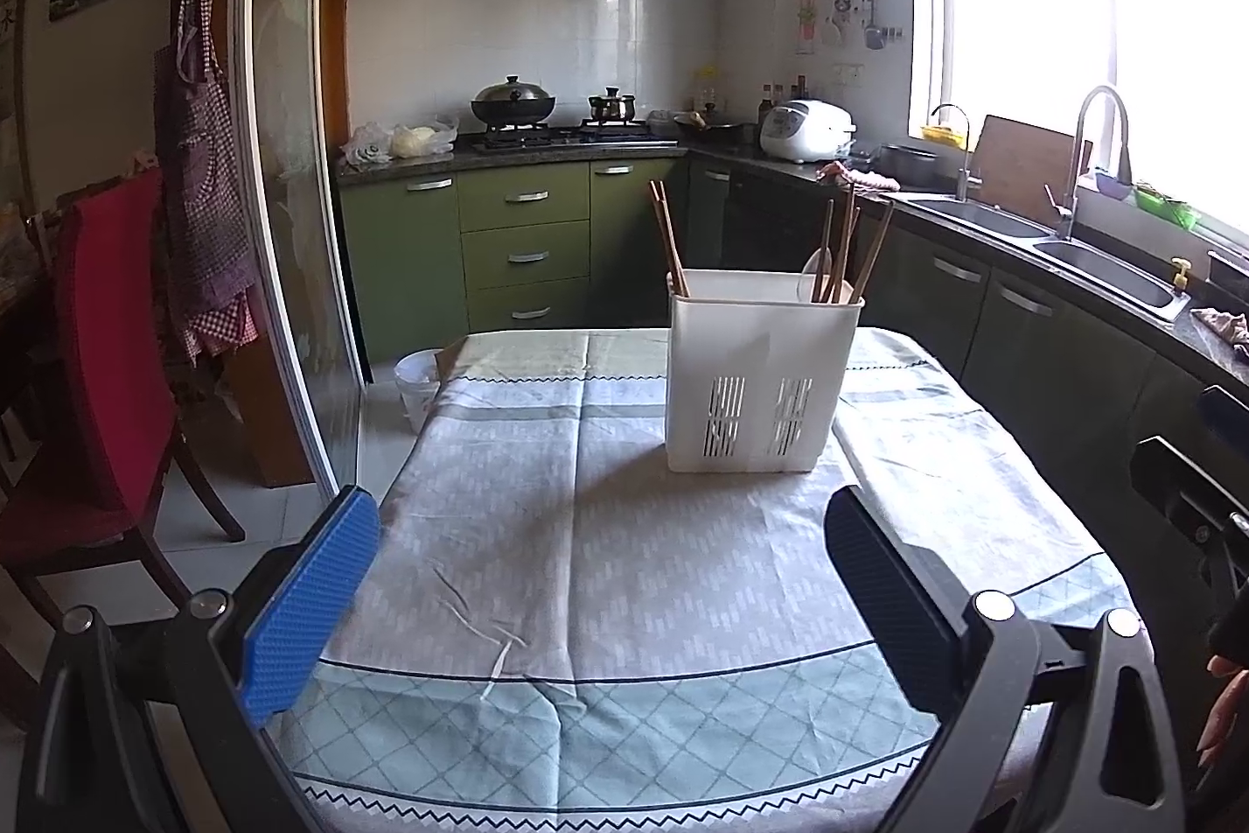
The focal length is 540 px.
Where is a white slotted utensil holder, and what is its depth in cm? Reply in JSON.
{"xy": [757, 372], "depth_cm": 39.4}
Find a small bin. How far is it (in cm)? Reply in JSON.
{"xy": [417, 386], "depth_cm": 160.5}
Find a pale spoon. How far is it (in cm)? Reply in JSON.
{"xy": [809, 276], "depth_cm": 41.5}
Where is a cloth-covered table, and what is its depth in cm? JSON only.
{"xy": [561, 599], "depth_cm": 33.1}
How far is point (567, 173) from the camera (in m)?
1.856
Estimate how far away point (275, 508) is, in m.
1.323
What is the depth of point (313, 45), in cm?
127.4
